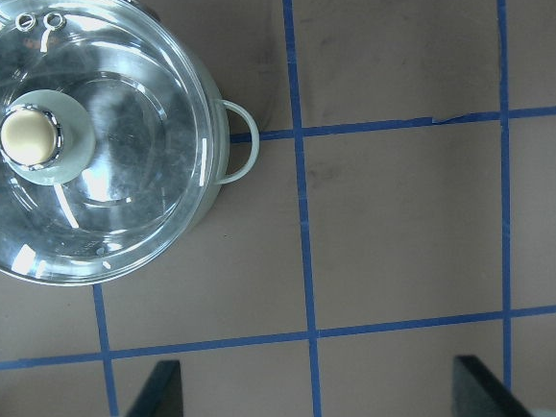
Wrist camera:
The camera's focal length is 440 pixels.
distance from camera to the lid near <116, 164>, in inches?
16
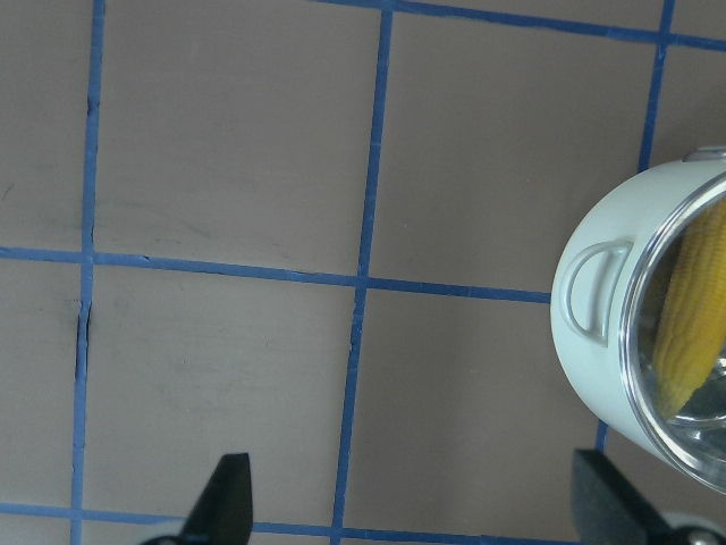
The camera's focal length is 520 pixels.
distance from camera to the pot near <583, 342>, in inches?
15
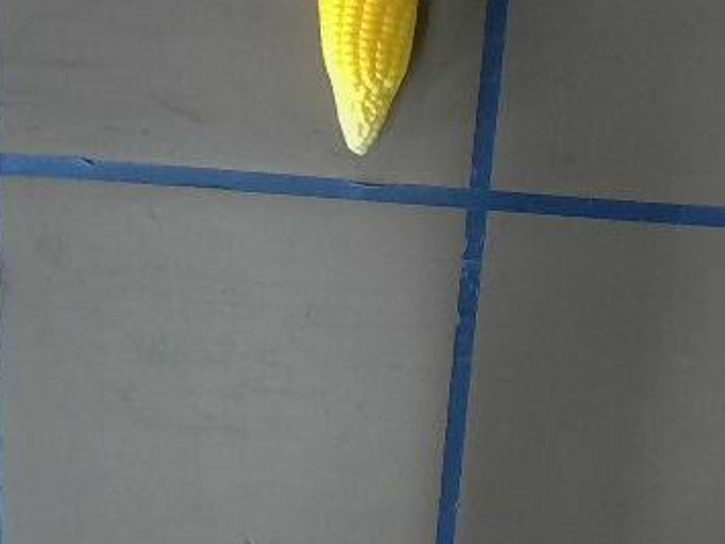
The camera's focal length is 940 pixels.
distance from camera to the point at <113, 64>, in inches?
18
